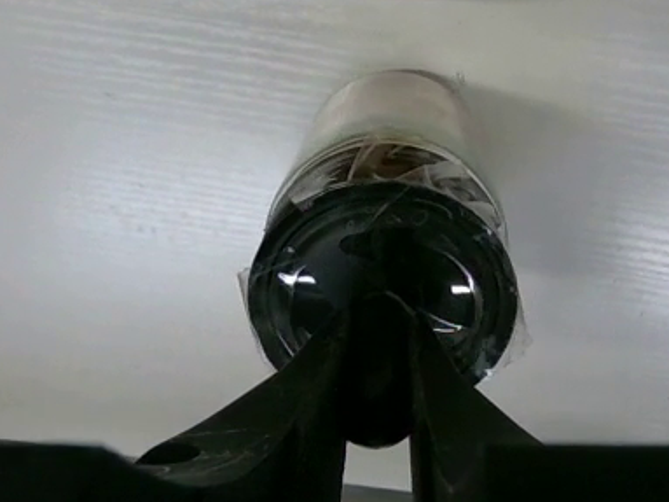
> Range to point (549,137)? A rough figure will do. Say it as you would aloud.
twenty-five centimetres
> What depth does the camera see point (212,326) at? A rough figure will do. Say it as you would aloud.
thirty centimetres
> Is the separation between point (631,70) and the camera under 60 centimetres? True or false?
true
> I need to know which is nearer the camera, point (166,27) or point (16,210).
point (166,27)
